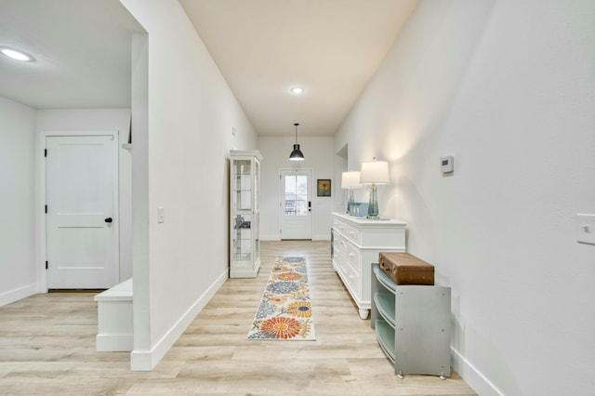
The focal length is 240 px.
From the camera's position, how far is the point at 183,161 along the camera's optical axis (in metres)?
2.27

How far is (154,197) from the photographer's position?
1.79 metres

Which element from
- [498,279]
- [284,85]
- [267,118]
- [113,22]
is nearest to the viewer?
[498,279]

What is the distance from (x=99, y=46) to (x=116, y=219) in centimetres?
221

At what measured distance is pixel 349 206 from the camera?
3.58 metres

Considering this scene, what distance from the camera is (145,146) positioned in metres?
1.71

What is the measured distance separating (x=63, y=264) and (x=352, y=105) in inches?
203

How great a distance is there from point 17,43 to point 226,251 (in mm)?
2937

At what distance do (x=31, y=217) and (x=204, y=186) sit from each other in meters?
2.48

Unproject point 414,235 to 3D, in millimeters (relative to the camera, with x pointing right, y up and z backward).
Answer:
(1082, -349, -2258)

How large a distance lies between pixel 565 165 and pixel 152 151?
2.30 m

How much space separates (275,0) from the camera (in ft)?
6.95

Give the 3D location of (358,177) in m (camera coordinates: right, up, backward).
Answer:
(0.92, 0.32, -3.68)

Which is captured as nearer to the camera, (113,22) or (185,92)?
(113,22)

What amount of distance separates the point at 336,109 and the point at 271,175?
2.85 meters

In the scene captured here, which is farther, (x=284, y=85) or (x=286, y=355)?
(x=284, y=85)

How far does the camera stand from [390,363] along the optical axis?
178 centimetres

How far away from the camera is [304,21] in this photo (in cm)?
238

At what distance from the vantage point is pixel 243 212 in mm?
3840

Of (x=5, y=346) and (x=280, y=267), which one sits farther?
(x=280, y=267)

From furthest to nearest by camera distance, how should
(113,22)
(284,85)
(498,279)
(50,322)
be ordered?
(284,85) → (50,322) → (113,22) → (498,279)

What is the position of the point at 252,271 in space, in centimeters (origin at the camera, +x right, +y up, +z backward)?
(-69, -114, -375)

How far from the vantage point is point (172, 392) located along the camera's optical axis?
1508mm
